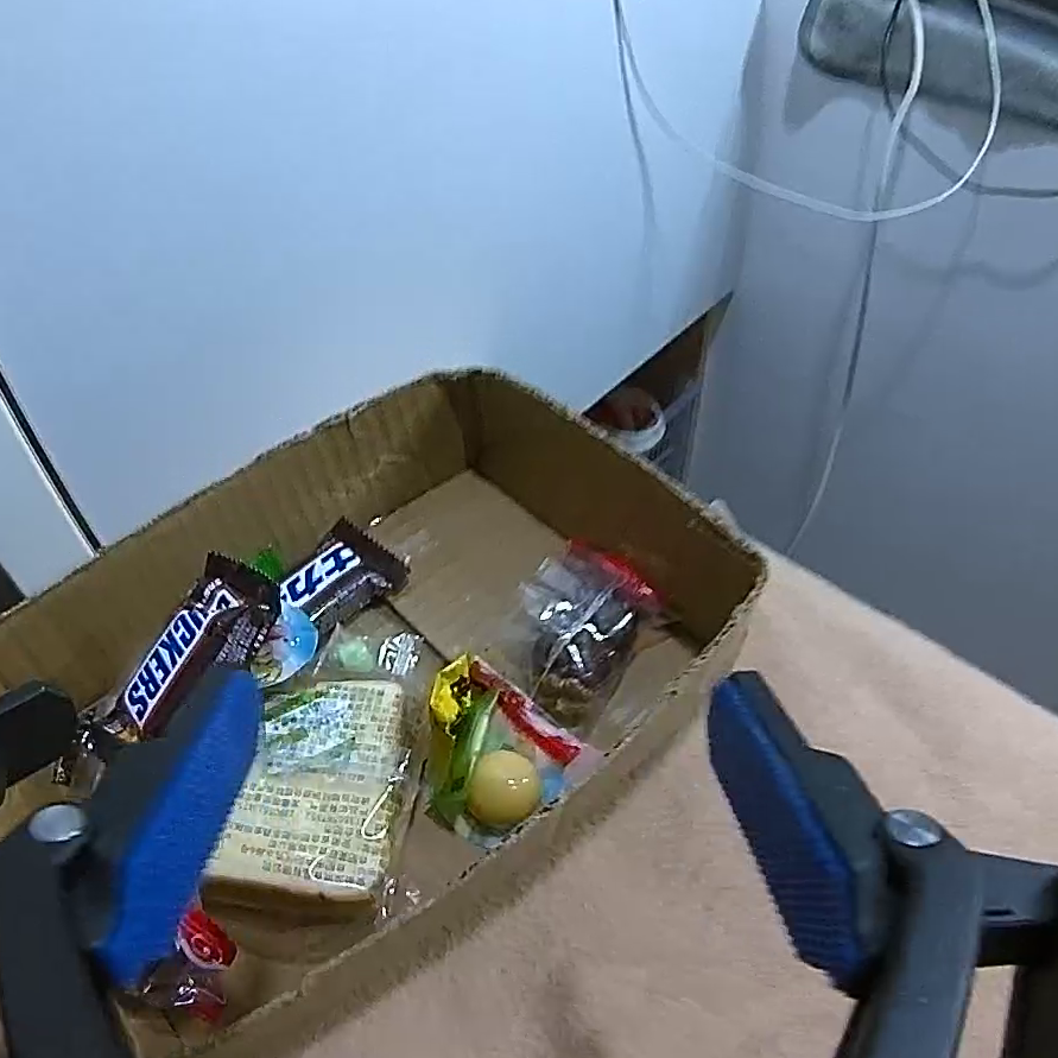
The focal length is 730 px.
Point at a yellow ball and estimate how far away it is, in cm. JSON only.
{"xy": [506, 783], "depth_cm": 21.9}
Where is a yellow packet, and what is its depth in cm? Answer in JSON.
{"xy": [458, 705], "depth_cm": 23.5}
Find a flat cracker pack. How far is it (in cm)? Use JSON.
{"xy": [317, 805], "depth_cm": 20.1}
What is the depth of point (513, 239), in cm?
42.0
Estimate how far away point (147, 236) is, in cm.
25.5
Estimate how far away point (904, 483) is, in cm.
66.6
